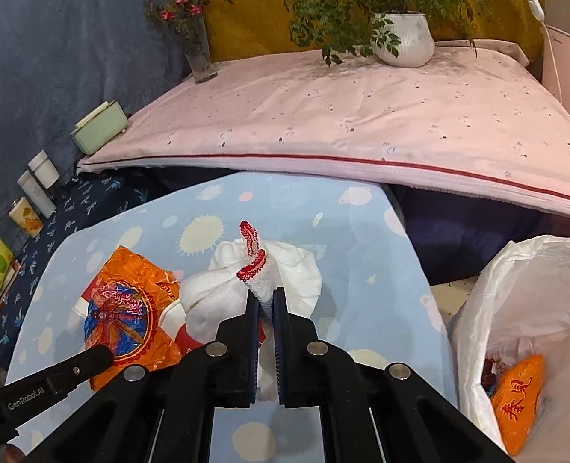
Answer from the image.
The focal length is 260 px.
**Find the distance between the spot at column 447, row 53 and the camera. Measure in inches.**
21.0 inches

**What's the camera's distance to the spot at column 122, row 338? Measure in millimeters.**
131 millimeters

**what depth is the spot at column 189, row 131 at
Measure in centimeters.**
46.5 centimeters

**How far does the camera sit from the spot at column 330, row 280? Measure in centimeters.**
23.6 centimeters

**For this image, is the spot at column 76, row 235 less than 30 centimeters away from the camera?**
no

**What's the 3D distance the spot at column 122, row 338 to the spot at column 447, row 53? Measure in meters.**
0.921 meters

